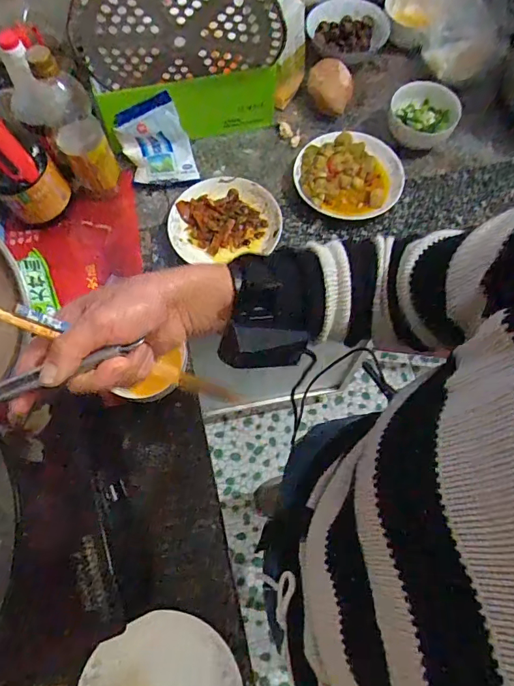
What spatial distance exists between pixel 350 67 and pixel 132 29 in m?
0.424

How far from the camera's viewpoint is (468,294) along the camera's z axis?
291 millimetres

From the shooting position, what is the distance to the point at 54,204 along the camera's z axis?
72.8 cm

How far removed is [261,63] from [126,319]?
65.5 cm

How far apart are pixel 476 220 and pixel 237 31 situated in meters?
0.496

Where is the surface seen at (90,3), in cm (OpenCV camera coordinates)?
(-22.3, -45.5, 60.1)

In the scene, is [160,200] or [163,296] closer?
[163,296]

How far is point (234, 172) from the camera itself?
0.798 m

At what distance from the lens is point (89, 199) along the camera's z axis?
77.5 centimetres

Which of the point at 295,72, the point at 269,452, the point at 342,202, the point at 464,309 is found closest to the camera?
the point at 464,309

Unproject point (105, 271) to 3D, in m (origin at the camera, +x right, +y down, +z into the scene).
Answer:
(-0.249, -0.118, 0.739)

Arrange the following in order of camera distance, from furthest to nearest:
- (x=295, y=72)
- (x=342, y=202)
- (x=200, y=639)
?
(x=295, y=72) → (x=342, y=202) → (x=200, y=639)

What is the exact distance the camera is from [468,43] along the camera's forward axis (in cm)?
80.3

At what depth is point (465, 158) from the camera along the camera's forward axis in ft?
2.666

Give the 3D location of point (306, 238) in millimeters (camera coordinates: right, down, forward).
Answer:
(85, -180, 772)

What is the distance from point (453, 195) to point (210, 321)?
658mm

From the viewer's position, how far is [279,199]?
78.0cm

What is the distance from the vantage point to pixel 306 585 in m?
0.364

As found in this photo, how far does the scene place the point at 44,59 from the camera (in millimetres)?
591

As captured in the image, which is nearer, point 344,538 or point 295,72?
point 344,538

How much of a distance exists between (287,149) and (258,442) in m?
0.881

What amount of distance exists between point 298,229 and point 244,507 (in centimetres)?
89.4

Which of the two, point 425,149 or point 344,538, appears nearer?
point 344,538
